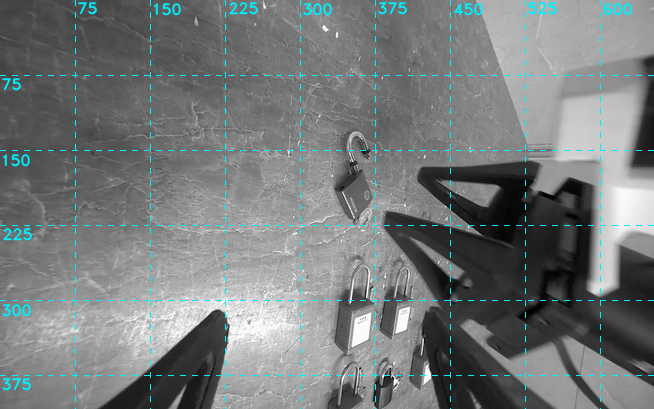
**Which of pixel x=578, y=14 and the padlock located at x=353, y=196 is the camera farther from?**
Depth comparison of pixel x=578, y=14 and the padlock located at x=353, y=196: the farther is pixel x=578, y=14.

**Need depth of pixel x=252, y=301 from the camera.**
The distance between the camera and pixel x=252, y=301 comes out to 0.19 meters.

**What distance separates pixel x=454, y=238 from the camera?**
Pixel x=454, y=238 lies at roughly 0.14 meters from the camera.

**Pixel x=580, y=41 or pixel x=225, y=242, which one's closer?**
Pixel x=225, y=242 and pixel x=580, y=41 differ in depth, and the closer of them is pixel x=225, y=242.

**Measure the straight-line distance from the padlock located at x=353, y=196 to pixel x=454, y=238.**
Measured in 3D, the distance from the padlock located at x=353, y=196 to pixel x=454, y=238 is 0.11 meters.

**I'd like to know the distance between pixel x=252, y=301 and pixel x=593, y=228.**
From pixel x=252, y=301 to pixel x=593, y=228 it is 0.23 meters.

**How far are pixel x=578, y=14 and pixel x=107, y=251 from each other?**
A string stretched from pixel x=578, y=14 to pixel x=107, y=251 would measure 0.70 meters.

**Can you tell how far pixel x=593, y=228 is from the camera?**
Seen from the camera, pixel x=593, y=228 lies at a depth of 0.13 meters.

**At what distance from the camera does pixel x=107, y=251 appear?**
The camera sees pixel x=107, y=251 at a depth of 0.13 meters.

